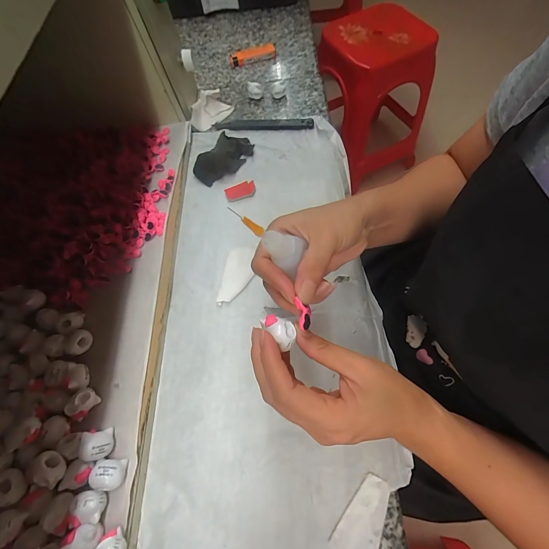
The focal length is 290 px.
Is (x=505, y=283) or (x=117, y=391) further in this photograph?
(x=117, y=391)

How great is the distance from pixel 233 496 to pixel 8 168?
471mm

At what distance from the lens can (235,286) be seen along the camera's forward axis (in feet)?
1.044

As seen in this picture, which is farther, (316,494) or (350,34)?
(350,34)

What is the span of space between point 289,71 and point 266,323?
1.606 feet

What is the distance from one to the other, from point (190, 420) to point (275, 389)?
15.0 centimetres

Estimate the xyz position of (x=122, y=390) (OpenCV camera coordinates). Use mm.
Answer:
(-145, 111, 275)

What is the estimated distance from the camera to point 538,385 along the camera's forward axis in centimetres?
18.0

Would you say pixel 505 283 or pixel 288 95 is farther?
pixel 288 95

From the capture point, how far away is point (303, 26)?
561 mm

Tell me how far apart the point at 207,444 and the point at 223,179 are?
1.022ft

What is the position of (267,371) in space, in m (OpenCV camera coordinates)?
(-0.004, 0.057, 0.169)

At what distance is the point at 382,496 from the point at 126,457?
0.216 m

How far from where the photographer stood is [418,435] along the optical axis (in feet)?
0.615

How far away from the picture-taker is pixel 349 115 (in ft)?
3.332

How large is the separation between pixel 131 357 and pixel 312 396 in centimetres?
20.2

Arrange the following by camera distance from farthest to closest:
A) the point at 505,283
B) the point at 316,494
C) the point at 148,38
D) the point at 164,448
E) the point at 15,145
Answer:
1. the point at 15,145
2. the point at 148,38
3. the point at 164,448
4. the point at 316,494
5. the point at 505,283

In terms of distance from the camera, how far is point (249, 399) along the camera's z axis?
26.9cm

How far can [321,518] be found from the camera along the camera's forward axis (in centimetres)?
22.8

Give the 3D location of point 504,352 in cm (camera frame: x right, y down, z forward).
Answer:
(15.4, 5.2, 19.2)

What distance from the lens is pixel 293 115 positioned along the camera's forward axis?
1.444ft

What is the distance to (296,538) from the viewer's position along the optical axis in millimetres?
224

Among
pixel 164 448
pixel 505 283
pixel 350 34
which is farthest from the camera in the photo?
pixel 350 34
